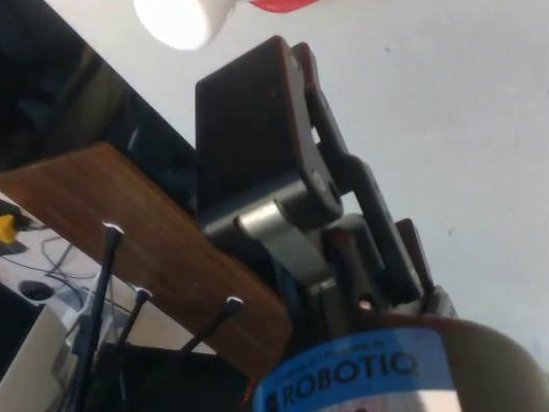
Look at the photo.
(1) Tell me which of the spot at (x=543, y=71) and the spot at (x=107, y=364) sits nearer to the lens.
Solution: I'd say the spot at (x=543, y=71).
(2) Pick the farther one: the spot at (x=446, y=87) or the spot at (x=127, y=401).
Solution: I'd go with the spot at (x=127, y=401).
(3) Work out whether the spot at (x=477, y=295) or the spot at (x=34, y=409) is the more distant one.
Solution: The spot at (x=34, y=409) is the farther one.
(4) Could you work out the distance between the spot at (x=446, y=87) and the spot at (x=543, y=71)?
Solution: roughly 7.4 cm
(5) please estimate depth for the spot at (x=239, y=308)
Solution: Around 114.1 cm.
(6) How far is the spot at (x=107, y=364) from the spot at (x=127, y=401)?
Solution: Roughly 16.3 cm in a straight line.
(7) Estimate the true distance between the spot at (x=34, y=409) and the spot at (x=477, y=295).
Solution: I'd say 111.8 cm.
